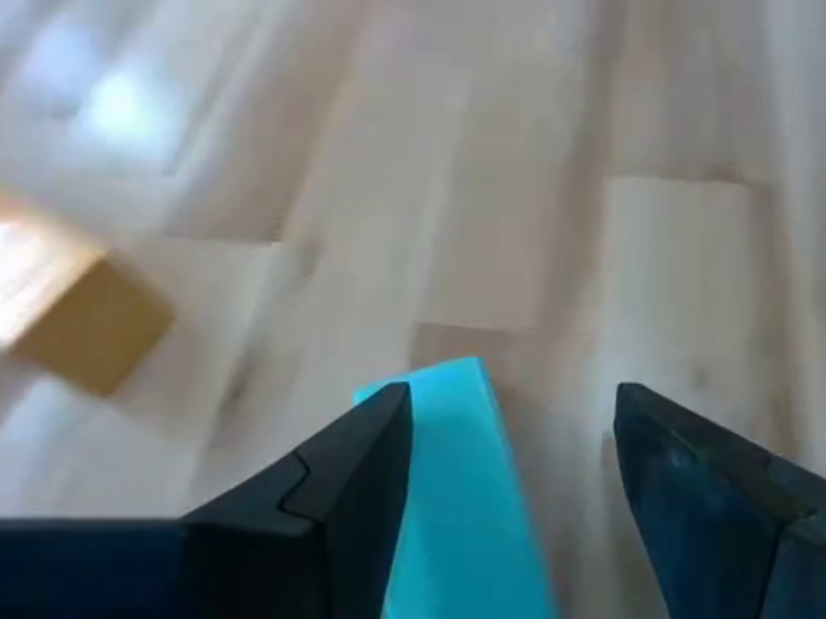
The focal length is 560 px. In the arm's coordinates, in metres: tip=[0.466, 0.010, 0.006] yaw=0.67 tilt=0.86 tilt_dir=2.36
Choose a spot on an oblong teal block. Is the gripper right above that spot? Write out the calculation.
Oblong teal block: pixel (470, 575)
Where the gripper would land: (524, 433)
Gap right in the image ≈ -0.010 m
Gap up in the image ≈ -0.029 m
Image right, in the arm's axes = (cos(yaw), sin(yaw)) = (cos(0.67), sin(0.67)) = (0.784, 0.621)
Image up, in the arm's axes = (-sin(yaw), cos(yaw)) = (-0.621, 0.784)
Move = gap right * image right + gap up * image up = -0.010 * (0.784, 0.621) + (-0.029) * (-0.621, 0.784) = (0.010, -0.029) m
New position = tip + move = (0.466, 0.010) + (0.010, -0.029) = (0.476, -0.019) m
Length of the move = sqrt(0.010^2 + (-0.029)^2) = 0.031 m
Lined up (within 0.02 m)? 0.031 >= 0.02, so no
